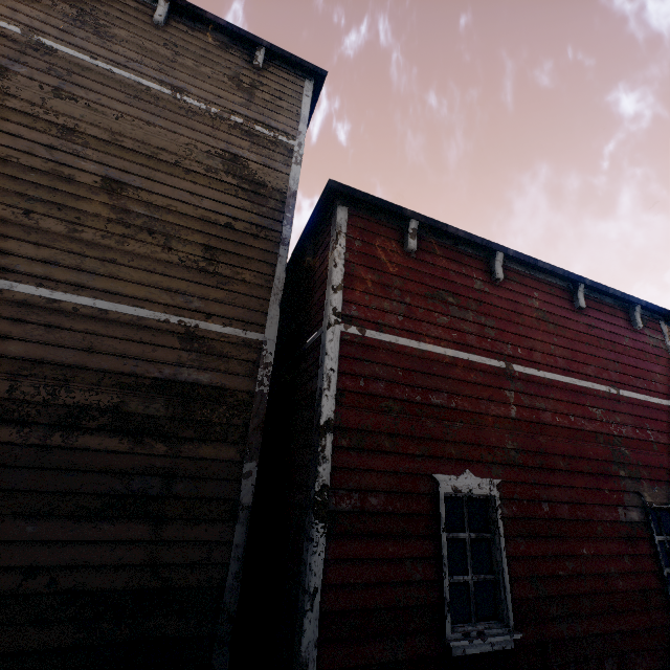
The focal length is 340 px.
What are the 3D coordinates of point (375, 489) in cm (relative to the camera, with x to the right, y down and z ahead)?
(45, 173, 375)

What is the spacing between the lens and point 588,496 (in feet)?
16.3

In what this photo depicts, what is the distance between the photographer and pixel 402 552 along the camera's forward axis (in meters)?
3.64

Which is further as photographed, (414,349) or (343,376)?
(414,349)

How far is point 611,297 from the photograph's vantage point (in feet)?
23.2

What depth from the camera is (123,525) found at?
11.6 feet

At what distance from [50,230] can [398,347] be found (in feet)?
15.4

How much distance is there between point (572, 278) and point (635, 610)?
17.1 ft

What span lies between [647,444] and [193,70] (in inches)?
414

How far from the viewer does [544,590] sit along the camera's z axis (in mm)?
4145

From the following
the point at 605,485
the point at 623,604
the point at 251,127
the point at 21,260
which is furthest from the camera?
the point at 251,127

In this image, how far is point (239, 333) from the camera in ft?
15.4

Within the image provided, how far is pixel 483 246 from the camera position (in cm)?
578

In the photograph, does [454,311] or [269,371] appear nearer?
[269,371]

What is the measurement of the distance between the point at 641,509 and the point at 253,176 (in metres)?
8.33

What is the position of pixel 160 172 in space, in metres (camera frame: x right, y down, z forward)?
(-2.66, -2.48, 5.11)

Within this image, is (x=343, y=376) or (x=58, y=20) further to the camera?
(x=58, y=20)

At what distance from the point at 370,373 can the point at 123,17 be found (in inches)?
294

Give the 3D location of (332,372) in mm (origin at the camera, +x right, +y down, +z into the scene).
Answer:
(-31, 446, 4020)

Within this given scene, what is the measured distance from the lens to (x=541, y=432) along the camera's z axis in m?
5.05

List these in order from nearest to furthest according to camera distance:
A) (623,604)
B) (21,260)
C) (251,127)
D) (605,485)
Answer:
1. (21,260)
2. (623,604)
3. (605,485)
4. (251,127)

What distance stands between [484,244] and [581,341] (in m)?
2.68

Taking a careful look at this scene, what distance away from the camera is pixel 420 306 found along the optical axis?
4.96 metres
